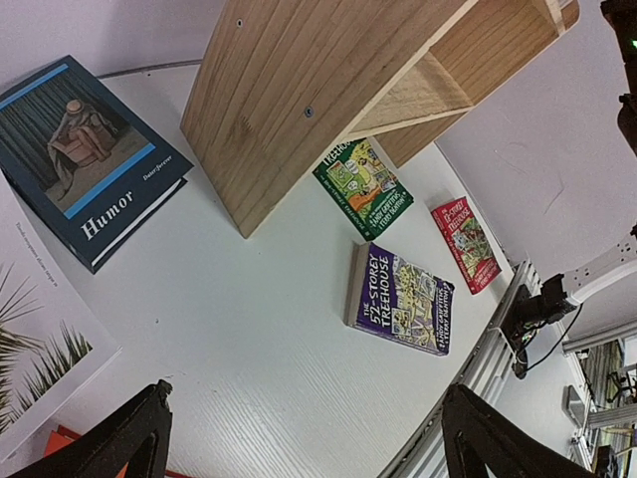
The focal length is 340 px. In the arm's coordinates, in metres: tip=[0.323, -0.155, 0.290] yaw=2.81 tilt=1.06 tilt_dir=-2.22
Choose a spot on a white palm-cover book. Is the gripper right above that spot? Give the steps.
White palm-cover book: pixel (40, 349)
Spot straight below the gripper: (175, 404)
Gap right in the picture ≈ -0.143 m
Gap up in the picture ≈ 0.023 m
Picture right, in the arm's axes = (cos(yaw), sin(yaw)) = (cos(2.81), sin(2.81)) = (-0.946, 0.326)
Picture up, in the arm's axes = (-sin(yaw), cos(yaw)) = (-0.326, -0.946)
Move = gap right * picture right + gap up * picture up = -0.143 * (-0.946, 0.326) + 0.023 * (-0.326, -0.946) = (0.128, -0.068) m
Goal = tip + move = (0.323, -0.155) + (0.128, -0.068) = (0.451, -0.223) m
Distance to move = sqrt(0.128^2 + (-0.068)^2) = 0.145 m
Lined up (within 0.02 m)? 0.145 >= 0.02, so no
